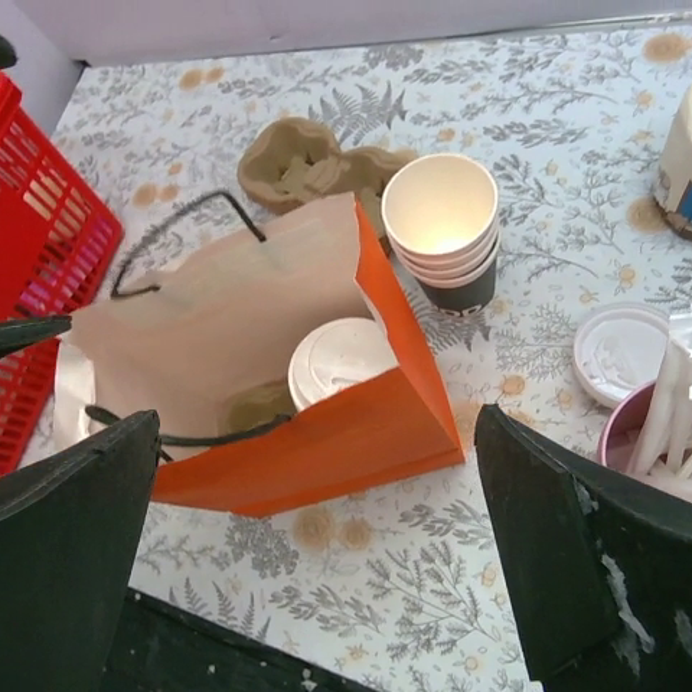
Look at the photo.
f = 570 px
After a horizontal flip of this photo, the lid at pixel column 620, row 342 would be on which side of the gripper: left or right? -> left
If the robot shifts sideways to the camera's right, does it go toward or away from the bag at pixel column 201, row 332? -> away from
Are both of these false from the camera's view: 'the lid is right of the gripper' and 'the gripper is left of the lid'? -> no
